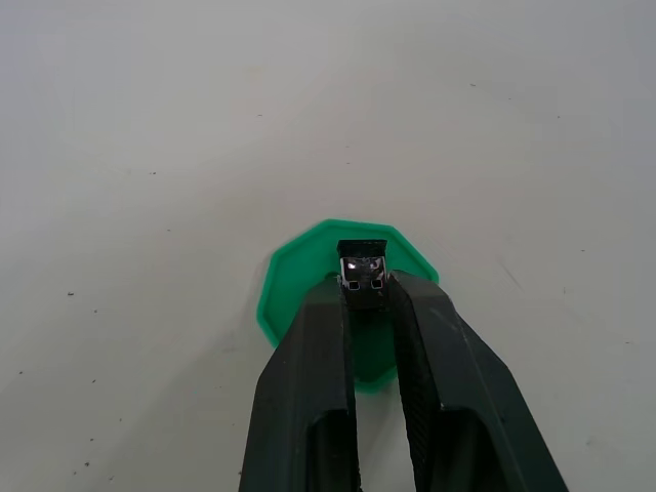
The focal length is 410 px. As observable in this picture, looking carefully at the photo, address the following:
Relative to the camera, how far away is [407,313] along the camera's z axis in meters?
0.077

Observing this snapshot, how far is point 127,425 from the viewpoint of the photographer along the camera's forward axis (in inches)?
4.01

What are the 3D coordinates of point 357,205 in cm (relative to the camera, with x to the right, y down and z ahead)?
(1.0, -1.3, 13.3)

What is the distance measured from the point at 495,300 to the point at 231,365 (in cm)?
7.6

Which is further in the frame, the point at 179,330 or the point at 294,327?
the point at 179,330

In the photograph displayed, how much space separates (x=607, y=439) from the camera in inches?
3.77

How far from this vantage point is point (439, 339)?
0.068 metres

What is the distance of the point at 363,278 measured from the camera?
0.107 meters

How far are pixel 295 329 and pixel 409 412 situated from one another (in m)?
0.026

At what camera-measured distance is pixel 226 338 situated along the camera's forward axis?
112mm

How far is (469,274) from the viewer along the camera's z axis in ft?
0.389

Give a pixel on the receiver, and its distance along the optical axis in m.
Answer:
[361,262], 0.110 m

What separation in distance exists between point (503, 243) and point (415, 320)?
6.6 cm

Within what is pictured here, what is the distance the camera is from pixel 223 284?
4.75 inches

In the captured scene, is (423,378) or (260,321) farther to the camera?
(260,321)

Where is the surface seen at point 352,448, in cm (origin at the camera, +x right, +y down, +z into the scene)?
(0.4, 3.1, 6.1)

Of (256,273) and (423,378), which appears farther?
(256,273)

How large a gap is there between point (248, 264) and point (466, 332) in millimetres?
73

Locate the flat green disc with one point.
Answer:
(299, 290)
